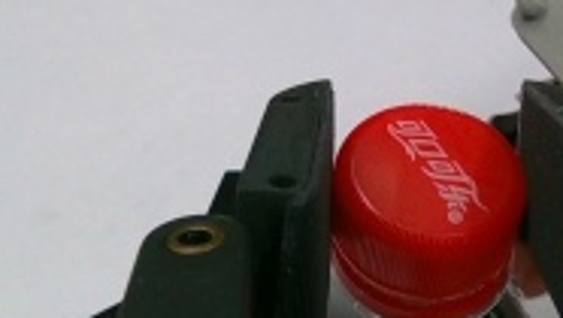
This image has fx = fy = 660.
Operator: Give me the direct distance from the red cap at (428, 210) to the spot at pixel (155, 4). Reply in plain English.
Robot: Just about 0.384 m.
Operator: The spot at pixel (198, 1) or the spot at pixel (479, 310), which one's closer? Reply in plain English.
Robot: Pretty sure it's the spot at pixel (479, 310).
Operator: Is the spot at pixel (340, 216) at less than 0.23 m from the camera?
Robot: Yes.
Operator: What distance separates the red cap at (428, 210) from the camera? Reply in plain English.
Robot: 0.092 m.
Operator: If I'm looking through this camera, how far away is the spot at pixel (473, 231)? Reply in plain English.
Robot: I'd say 0.090 m.
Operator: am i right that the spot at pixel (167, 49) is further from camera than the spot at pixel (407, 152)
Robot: Yes.
